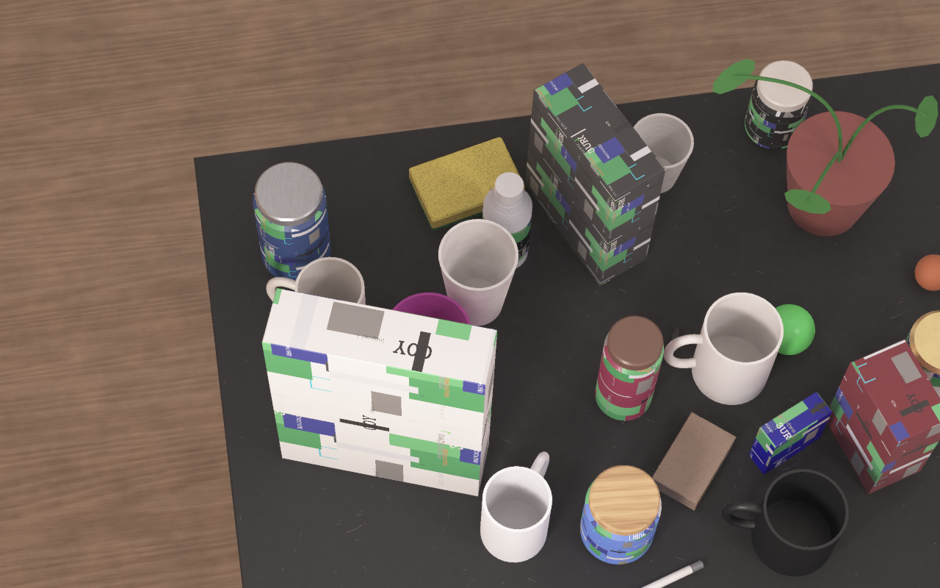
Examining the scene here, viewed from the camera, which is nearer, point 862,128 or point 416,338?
point 416,338

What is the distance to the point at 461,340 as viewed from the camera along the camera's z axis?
1.872 meters

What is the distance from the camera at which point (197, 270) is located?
3.021 metres

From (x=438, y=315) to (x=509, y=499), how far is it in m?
0.210

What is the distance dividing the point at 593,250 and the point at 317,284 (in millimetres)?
298

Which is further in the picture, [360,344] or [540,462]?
[540,462]

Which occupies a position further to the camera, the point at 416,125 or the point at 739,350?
the point at 416,125

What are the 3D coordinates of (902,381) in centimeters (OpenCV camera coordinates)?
(43.1, 8.7, 202.5)

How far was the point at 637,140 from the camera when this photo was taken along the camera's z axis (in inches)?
81.64

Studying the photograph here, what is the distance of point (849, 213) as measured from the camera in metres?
2.187

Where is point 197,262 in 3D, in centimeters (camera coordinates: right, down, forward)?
(-40.6, -4.8, 302.6)

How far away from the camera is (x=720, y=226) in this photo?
89.14 inches

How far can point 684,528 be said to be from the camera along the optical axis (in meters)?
2.110

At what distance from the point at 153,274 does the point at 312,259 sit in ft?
2.909

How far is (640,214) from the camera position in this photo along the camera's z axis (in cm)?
212.3

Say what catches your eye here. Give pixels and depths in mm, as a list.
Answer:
- cup [478, 267]: 2206 mm
- mug [516, 511]: 2110 mm

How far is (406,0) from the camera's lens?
3.235 m

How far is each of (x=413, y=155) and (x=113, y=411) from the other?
83.5 centimetres
